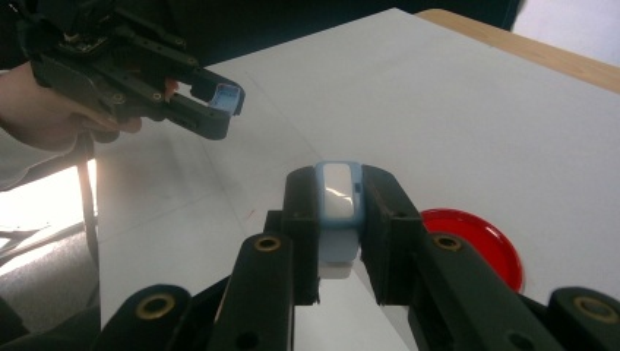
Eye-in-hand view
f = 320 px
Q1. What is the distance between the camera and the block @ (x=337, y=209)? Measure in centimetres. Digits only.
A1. 7.9

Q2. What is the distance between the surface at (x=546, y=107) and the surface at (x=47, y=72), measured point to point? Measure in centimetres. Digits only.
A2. 41.9

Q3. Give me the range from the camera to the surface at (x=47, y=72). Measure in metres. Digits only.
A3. 0.193

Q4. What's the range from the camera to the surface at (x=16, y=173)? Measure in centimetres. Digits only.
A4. 26.7

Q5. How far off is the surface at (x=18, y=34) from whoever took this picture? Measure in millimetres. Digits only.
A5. 186

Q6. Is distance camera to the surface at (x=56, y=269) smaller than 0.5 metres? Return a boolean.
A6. False

